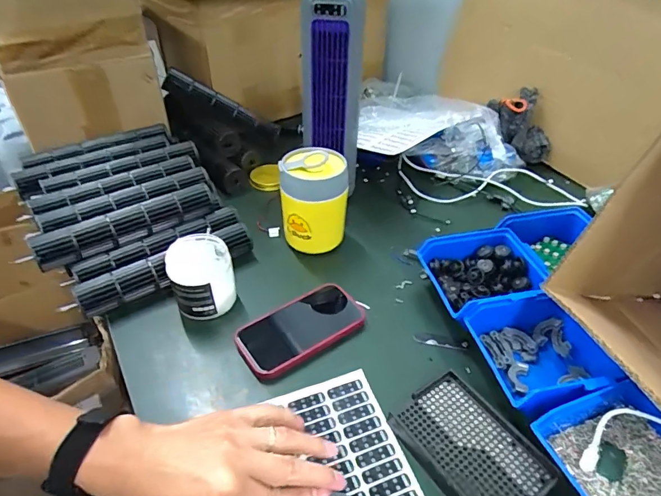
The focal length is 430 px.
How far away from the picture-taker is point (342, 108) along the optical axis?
25.58 inches

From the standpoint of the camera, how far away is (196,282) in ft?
1.70

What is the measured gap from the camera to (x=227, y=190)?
756 millimetres

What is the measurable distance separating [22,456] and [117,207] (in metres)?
0.36

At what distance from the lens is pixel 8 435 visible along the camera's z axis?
33.0 cm

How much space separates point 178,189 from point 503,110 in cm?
60.5

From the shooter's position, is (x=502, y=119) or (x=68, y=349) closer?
(x=502, y=119)

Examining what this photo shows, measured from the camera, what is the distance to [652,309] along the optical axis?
0.51 m

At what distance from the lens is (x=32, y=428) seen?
0.34 m

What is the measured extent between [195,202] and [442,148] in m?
0.44

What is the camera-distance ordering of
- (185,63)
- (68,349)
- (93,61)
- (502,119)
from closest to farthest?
(93,61) → (502,119) → (185,63) → (68,349)

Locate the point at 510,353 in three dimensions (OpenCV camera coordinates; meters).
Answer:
(0.206, 0.120, 0.495)

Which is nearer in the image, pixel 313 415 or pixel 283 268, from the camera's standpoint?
pixel 313 415

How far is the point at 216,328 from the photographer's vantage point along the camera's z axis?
0.54 m

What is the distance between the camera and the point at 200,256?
541mm

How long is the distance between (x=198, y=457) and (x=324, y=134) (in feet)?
1.67

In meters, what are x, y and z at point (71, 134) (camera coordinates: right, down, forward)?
(-0.477, -0.209, 0.800)

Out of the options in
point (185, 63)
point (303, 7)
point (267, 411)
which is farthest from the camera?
point (185, 63)

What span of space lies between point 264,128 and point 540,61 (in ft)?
2.07

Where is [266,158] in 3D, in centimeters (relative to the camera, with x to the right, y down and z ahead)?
(-12.4, -17.4, 84.6)

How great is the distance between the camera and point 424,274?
0.61m

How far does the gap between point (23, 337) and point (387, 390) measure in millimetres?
1162
